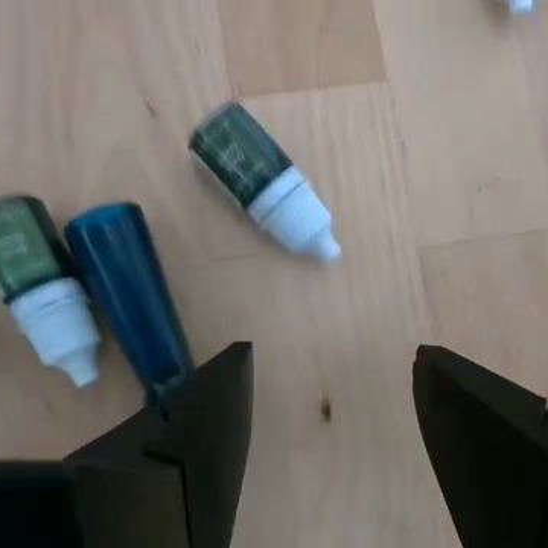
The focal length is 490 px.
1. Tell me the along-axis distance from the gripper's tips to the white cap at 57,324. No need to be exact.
1 cm.
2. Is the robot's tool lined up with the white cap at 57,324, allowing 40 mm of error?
No.
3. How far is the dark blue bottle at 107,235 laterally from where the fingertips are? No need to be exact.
5 cm to the left.
